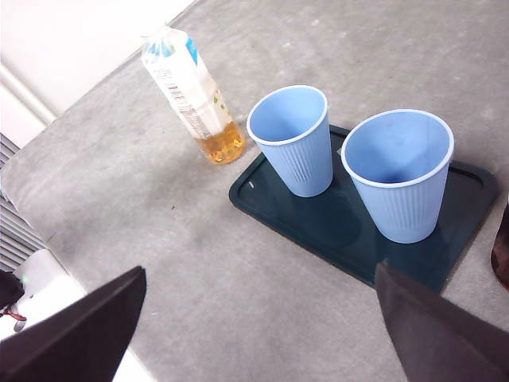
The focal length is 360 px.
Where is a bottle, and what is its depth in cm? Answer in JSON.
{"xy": [172, 60], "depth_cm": 38.3}
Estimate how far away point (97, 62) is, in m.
0.84
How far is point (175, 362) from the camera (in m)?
0.36
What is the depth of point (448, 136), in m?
0.27
